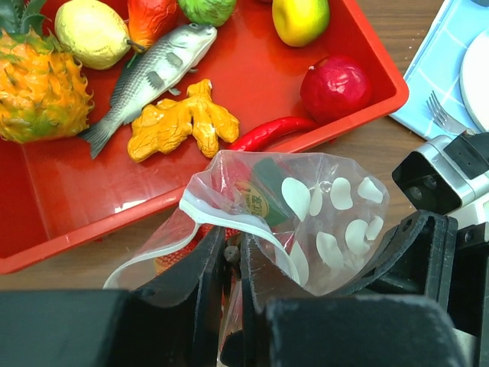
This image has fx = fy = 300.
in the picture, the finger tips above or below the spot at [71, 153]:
below
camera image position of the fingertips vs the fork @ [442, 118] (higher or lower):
lower
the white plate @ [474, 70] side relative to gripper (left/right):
right
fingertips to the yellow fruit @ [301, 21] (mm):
296
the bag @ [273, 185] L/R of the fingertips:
right
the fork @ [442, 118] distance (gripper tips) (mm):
366
